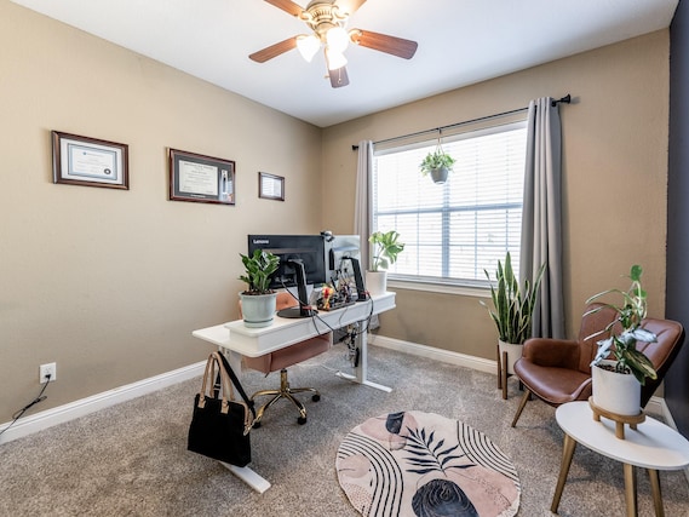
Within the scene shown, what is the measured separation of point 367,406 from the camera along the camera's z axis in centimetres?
232

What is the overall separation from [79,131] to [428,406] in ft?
10.2

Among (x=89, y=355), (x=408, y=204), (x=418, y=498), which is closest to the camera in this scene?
(x=418, y=498)

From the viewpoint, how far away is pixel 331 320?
205 cm

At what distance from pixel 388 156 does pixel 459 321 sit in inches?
77.8

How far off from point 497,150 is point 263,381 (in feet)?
9.55

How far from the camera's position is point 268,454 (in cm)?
182

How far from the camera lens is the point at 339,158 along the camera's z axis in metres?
3.95

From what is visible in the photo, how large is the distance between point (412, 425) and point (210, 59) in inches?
123

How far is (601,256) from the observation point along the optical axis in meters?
2.31

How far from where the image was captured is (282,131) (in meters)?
3.59

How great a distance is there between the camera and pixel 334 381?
2715 mm

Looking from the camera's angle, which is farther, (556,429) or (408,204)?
(408,204)

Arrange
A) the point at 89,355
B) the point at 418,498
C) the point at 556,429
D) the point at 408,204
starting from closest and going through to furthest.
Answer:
the point at 418,498 → the point at 556,429 → the point at 89,355 → the point at 408,204

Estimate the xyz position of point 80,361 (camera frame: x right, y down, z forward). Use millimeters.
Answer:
(-1836, 720, 2301)

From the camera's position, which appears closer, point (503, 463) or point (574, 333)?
point (503, 463)

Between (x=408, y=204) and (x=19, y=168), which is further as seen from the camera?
(x=408, y=204)

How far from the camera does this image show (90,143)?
7.49 ft

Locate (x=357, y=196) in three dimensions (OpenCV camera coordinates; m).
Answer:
(0.16, -0.71, 3.65)

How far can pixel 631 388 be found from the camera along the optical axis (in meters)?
1.23

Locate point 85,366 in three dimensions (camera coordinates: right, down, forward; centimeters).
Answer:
(-182, 76, 232)

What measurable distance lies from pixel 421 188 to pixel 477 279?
1.12 meters

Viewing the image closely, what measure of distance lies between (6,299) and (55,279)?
244 millimetres
